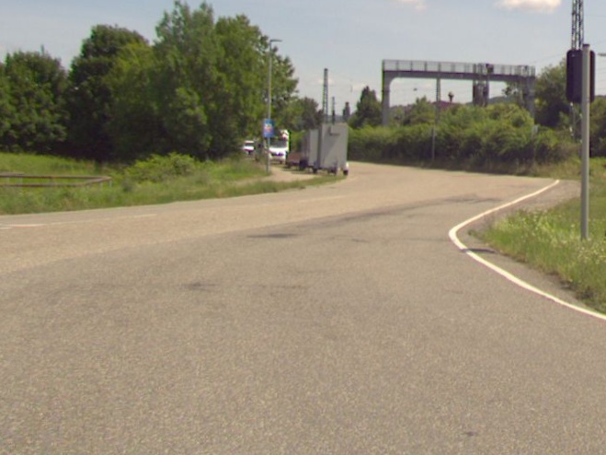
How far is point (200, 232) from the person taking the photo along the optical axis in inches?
645

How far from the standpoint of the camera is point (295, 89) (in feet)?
227

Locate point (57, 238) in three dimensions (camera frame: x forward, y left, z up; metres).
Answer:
(15.60, 3.71, -0.10)

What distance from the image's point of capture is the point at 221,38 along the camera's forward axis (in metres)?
57.4

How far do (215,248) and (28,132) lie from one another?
69134 mm

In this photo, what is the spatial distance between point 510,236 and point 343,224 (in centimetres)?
531

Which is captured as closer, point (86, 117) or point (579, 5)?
point (579, 5)

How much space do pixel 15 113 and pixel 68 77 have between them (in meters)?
11.8

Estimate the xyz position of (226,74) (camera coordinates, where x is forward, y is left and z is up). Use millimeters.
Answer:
(56230, 4405, 8896)

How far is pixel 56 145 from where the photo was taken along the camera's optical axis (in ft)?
269

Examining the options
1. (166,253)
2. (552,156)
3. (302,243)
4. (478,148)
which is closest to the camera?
(166,253)

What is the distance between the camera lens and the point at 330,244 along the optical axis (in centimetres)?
1418

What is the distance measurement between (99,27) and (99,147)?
367 inches

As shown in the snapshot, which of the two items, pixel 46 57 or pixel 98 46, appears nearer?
pixel 98 46

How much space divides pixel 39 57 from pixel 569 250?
78.6 m

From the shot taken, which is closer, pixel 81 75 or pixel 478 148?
pixel 478 148

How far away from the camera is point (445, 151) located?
60112 millimetres

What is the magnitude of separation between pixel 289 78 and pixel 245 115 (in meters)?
14.6

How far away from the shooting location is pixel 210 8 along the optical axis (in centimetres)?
5609

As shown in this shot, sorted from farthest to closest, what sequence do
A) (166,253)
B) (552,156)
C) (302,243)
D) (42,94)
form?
1. (42,94)
2. (552,156)
3. (302,243)
4. (166,253)

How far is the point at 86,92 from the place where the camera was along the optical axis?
243ft

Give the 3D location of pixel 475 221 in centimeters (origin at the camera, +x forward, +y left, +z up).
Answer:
(1911, -360, 9)

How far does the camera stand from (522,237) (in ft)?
46.4
